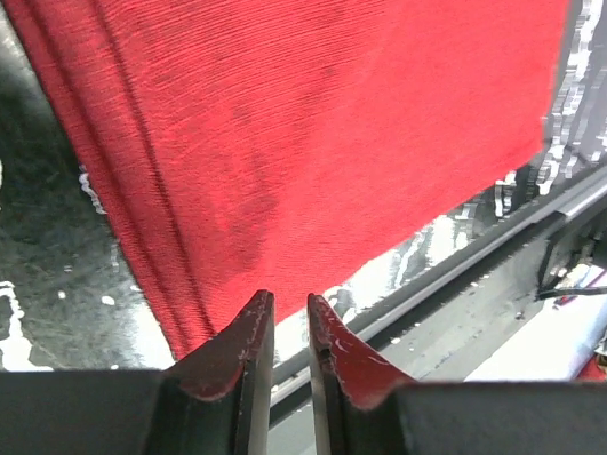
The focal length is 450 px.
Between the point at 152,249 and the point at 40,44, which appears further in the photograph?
the point at 152,249

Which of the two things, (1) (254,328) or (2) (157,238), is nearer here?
(1) (254,328)

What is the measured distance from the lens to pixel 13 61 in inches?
4.23

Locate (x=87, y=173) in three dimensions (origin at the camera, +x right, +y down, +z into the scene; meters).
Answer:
(-0.062, -0.016, 0.127)

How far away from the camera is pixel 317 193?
0.603 ft

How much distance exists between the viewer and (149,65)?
0.402ft

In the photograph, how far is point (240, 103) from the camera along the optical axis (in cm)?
14.5

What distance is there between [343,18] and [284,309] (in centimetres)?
12.0

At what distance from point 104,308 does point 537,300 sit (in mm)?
408

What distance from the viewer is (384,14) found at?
0.550ft

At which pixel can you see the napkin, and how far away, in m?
[309,103], 0.162 m

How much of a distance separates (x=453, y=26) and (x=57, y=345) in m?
0.199

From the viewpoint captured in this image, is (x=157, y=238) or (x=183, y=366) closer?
(x=183, y=366)

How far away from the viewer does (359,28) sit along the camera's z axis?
0.532 feet

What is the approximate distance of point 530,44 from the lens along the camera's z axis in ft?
0.770

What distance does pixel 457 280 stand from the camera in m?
0.329

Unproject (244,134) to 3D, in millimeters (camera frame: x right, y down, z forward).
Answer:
(-20, -31, 150)

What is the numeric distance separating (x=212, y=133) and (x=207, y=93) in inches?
0.50
